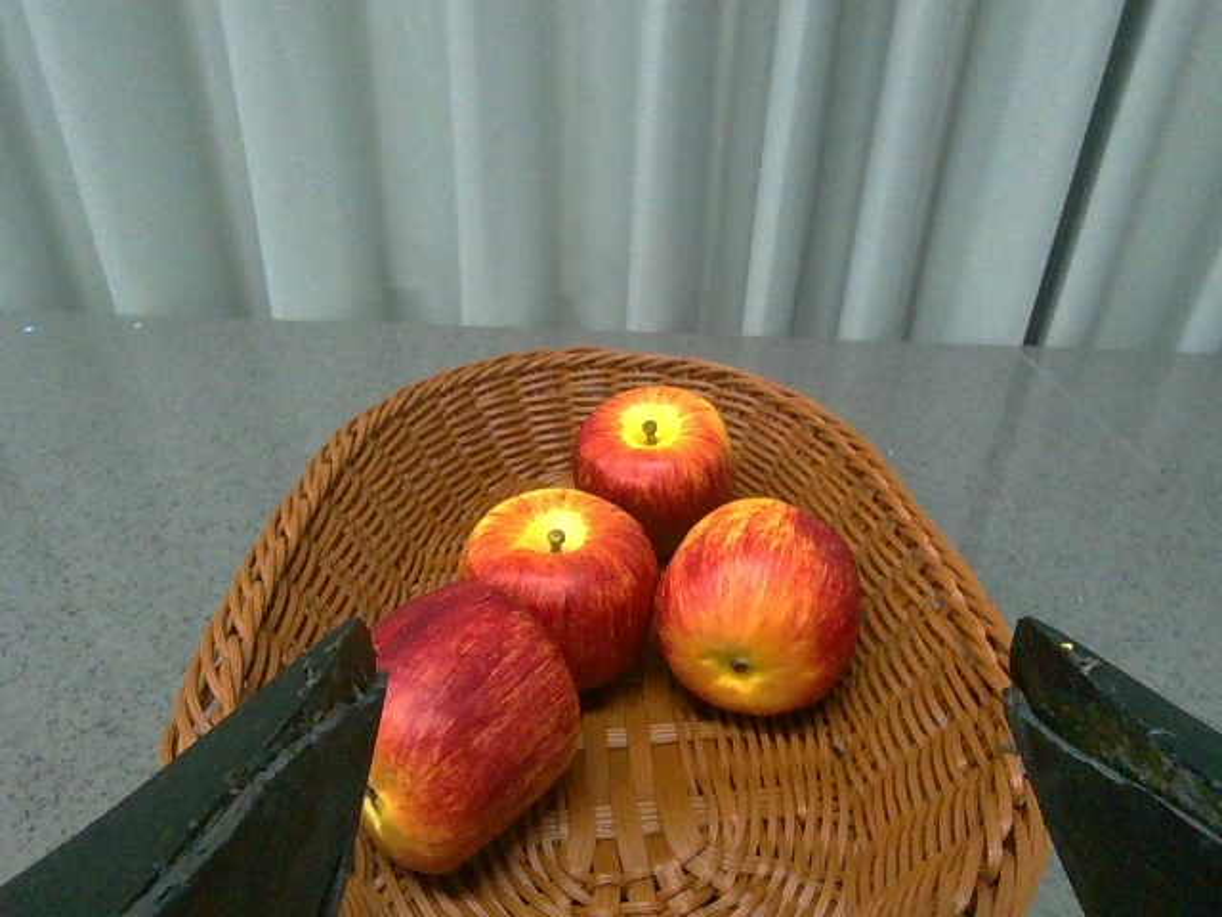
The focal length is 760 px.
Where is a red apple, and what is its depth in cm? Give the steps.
Position in the image: (558, 549)
Edges: (502, 503), (643, 639)
Span in the image = √((643 − 502)² + (639 − 503)²) = 196 px
Actual span ≈ 6.7 cm
Distance = focal length × actual span / span in the image = 760 × 6.7 / 196 = 26.0 cm
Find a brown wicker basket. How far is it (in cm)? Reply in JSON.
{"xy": [881, 801], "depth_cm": 22.6}
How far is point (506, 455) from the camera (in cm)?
39.9
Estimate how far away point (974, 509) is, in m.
0.413
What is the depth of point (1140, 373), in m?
0.590
